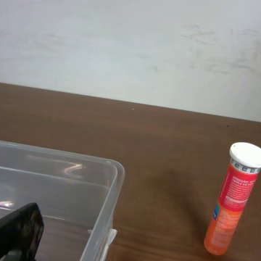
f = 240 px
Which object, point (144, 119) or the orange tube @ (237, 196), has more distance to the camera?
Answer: Point (144, 119) lies farther out.
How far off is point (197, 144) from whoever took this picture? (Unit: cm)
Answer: Roughly 46.2 centimeters from the viewpoint.
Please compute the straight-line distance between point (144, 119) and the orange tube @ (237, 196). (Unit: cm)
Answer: Straight line: 35.4 centimeters.
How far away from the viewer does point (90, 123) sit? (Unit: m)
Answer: Looks like 0.516 meters.
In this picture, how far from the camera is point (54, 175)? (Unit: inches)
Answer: Looks like 10.7 inches.
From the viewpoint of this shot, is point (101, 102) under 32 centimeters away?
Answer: no
